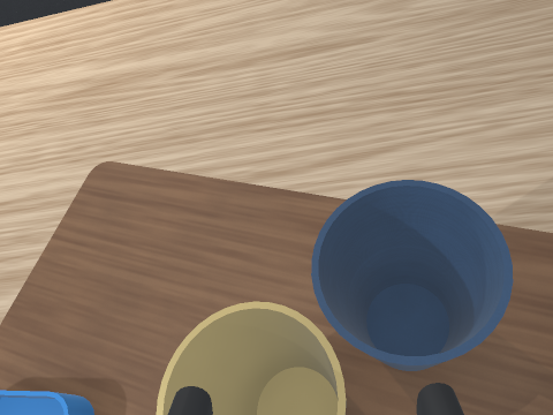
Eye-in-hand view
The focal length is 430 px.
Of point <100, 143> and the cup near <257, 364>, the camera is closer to the cup near <257, 364>.
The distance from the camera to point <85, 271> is 33.3 centimeters.
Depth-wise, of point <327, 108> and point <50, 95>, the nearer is point <327, 108>.
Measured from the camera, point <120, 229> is 34.4 centimeters away.
